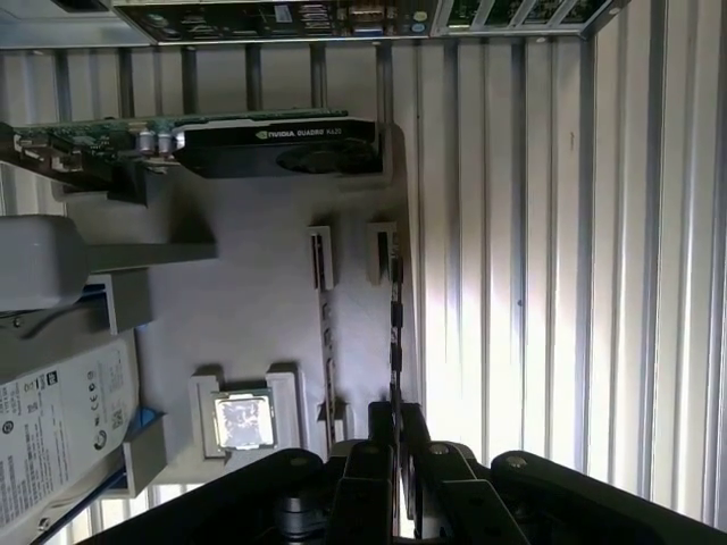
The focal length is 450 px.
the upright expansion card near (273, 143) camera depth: 191 mm
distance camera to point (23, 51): 265 mm
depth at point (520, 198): 266 mm
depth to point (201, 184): 264 mm
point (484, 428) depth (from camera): 281 mm
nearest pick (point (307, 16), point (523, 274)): point (307, 16)
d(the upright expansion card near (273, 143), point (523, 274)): 166 mm
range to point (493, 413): 280 mm
